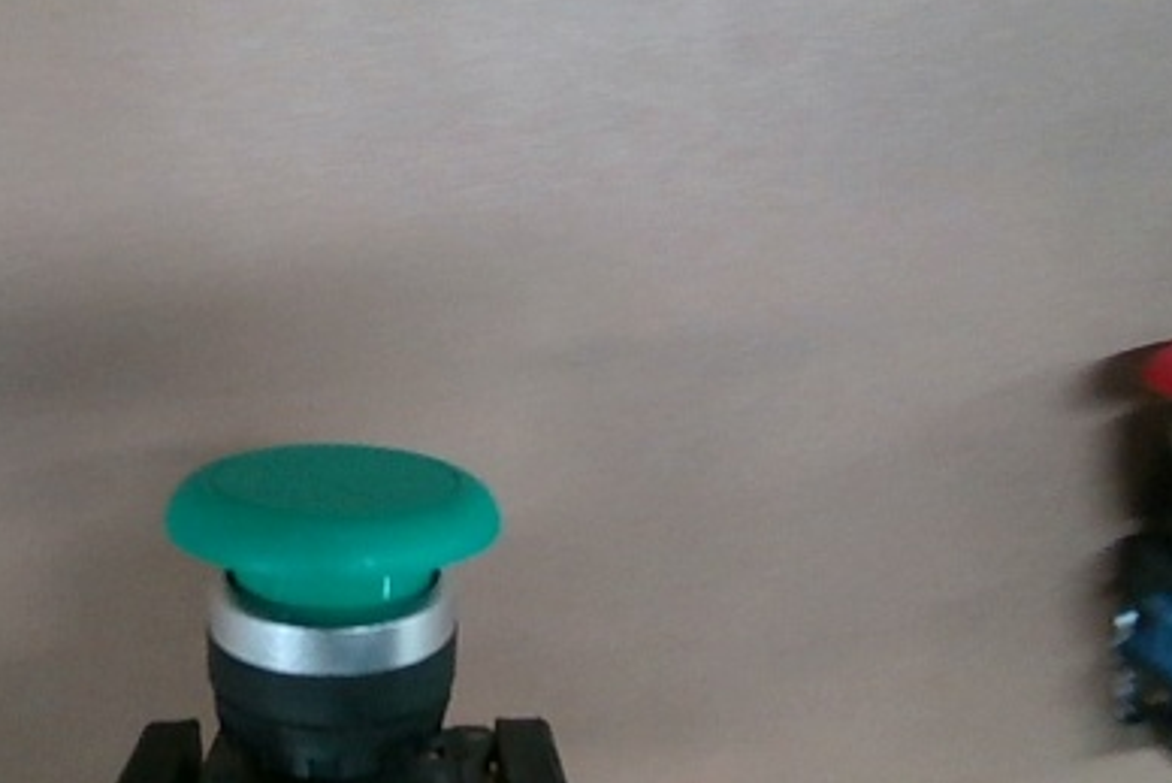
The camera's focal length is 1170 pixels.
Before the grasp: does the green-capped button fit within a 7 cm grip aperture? Yes.
